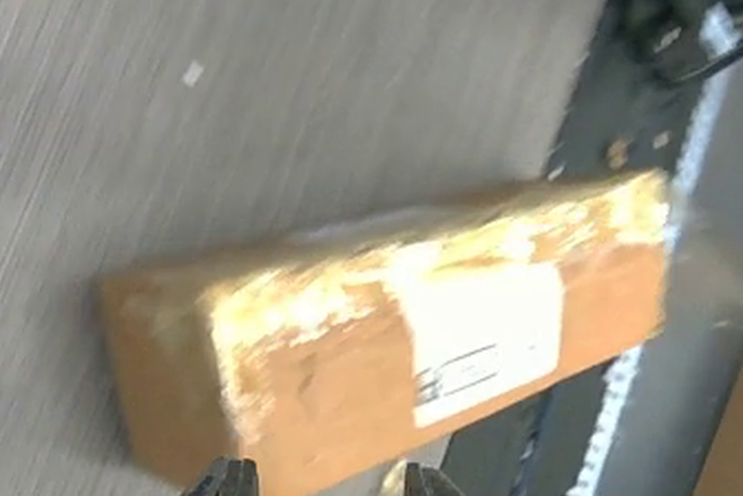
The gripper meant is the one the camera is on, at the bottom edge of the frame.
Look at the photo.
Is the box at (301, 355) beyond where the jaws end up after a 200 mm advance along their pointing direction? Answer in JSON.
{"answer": false}
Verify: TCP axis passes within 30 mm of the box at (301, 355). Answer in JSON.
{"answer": false}
